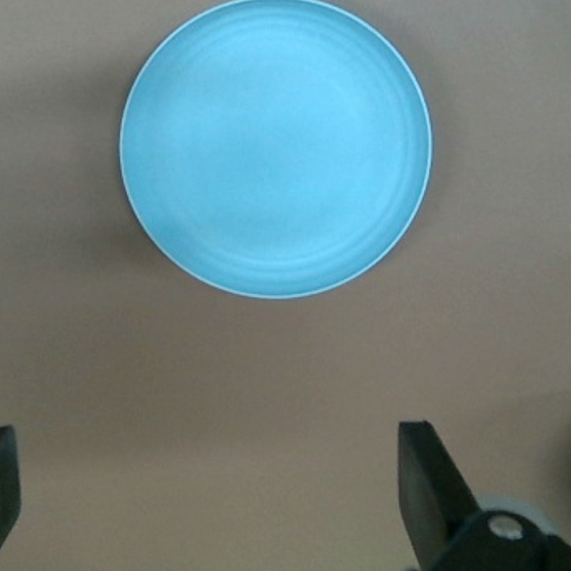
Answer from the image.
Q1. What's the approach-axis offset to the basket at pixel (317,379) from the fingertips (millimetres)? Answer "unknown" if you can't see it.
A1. unknown

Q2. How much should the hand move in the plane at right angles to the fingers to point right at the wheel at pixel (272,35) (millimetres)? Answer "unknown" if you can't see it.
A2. unknown

Q3. How much further along its pointing direction must the tool tip go to reach the level of the light blue flat plate at pixel (276,146) (millimetres)? Answer "unknown" if you can't see it.
A3. Approximately 279 mm.

